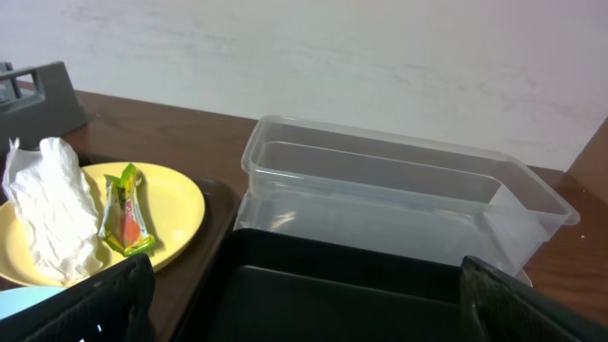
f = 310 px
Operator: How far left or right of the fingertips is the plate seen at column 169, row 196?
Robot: My estimate is 157 millimetres to the left.
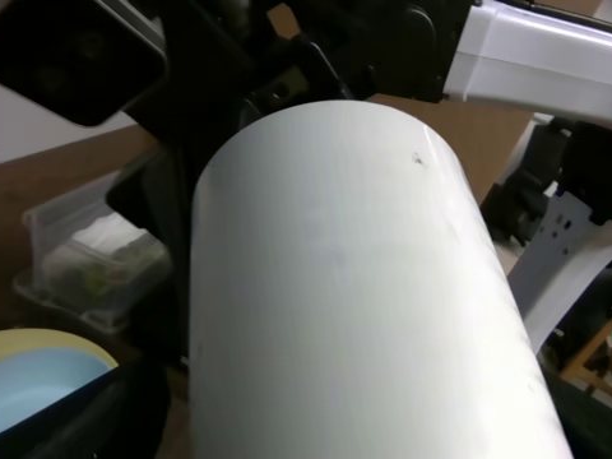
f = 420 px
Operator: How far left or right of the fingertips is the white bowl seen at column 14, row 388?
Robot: My estimate is 292 millimetres to the left.
